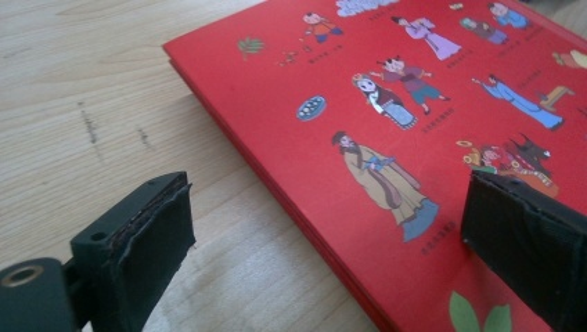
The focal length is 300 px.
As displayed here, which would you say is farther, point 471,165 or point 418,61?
point 418,61

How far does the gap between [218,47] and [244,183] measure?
62 mm

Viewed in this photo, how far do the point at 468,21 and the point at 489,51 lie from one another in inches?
1.03

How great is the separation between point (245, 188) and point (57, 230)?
0.078m

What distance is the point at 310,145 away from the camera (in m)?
0.106

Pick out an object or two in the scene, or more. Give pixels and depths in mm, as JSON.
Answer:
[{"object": "book", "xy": [416, 109], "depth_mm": 121}]

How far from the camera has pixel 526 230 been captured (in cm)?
6.8

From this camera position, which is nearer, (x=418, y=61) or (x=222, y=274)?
(x=222, y=274)

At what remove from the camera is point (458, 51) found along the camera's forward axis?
0.148 meters

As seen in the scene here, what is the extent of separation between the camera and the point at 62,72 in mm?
164

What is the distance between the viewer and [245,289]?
11.7cm

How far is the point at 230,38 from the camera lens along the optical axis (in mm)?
139

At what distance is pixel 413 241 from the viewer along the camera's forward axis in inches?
3.60

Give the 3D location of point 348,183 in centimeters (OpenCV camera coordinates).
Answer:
(1.8, 0.6, 10.0)

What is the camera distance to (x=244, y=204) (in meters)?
0.135

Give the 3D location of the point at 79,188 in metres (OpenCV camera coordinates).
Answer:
(-0.094, 0.010, 0.132)

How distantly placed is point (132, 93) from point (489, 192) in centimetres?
16.8
